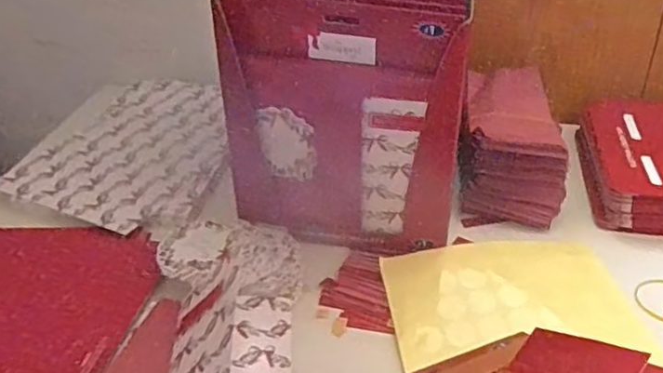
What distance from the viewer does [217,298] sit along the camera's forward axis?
0.465 metres

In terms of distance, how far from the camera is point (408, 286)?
54.1 centimetres

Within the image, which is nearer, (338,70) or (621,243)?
(338,70)

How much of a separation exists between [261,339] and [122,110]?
1.345 feet

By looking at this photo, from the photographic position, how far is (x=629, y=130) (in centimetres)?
67.0

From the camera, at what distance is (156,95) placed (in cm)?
80.8

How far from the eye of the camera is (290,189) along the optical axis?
0.567 m

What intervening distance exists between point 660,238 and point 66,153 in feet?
2.098

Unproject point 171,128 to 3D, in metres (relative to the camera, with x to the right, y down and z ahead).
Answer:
(-0.183, -0.069, 0.754)

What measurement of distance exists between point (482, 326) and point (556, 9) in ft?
1.417

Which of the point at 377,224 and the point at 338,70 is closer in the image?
the point at 338,70

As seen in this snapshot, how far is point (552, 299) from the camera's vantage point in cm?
51.1

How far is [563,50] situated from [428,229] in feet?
1.137

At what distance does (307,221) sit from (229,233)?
7.0cm

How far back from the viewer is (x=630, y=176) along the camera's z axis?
59.4cm

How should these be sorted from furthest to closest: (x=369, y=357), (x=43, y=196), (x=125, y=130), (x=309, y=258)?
(x=125, y=130) > (x=43, y=196) > (x=309, y=258) > (x=369, y=357)

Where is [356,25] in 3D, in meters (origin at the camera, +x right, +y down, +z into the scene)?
(0.022, -0.136, 0.508)

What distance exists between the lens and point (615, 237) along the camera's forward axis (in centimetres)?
59.1

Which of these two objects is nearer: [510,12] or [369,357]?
[369,357]

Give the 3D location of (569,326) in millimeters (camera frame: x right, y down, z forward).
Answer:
(198, 117, 489)

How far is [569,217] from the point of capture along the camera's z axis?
2.008 feet

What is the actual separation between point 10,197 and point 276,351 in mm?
335

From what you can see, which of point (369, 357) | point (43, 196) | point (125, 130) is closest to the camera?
point (369, 357)
